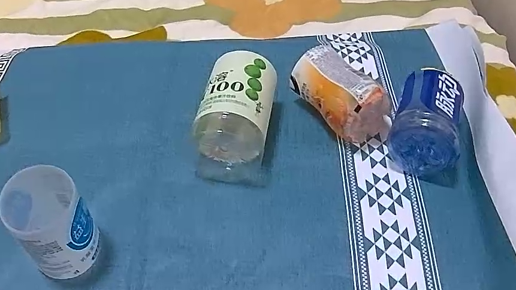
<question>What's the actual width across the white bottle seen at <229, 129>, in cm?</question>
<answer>about 5.8 cm</answer>
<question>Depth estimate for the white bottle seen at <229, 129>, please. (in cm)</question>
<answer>about 35.6 cm</answer>
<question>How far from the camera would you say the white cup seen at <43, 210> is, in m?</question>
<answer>about 0.304 m</answer>
